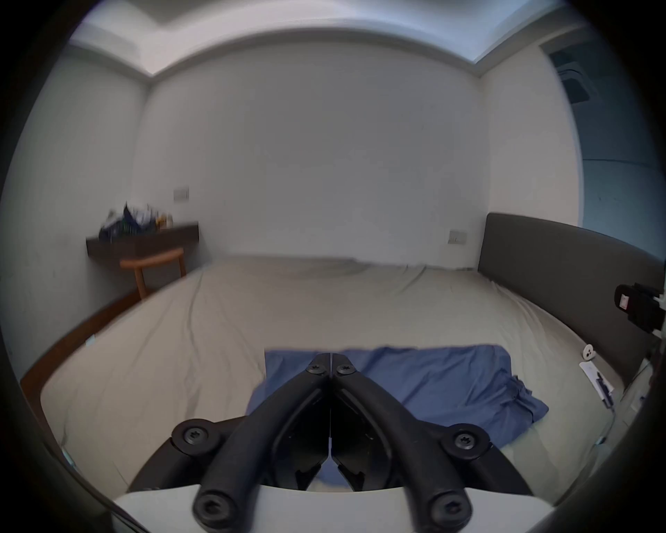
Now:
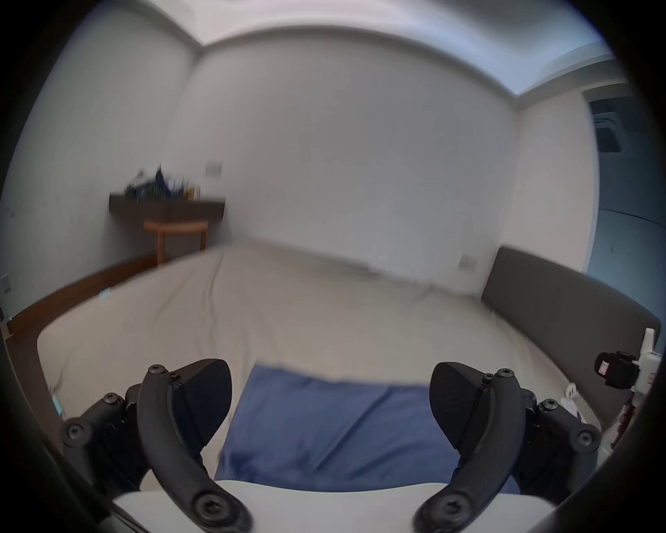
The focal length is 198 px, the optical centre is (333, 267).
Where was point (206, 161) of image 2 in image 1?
[172, 186]
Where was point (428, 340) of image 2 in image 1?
[427, 330]
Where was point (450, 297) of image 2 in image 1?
[445, 276]
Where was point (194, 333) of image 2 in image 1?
[175, 370]
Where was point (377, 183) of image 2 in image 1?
[346, 172]
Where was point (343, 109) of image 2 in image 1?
[298, 105]
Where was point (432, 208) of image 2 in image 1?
[409, 187]
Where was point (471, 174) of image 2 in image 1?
[443, 145]
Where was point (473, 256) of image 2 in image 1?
[462, 230]
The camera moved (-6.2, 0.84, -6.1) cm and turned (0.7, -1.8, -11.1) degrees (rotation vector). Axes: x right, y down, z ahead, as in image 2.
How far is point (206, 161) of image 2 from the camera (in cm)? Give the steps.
Same point in image 1: (172, 186)
Lens distortion: too large to triangulate
Depth ≈ 128.9 cm
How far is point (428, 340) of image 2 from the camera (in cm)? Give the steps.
Same point in image 1: (427, 330)
Lens distortion: too large to triangulate
Depth ≈ 66.0 cm
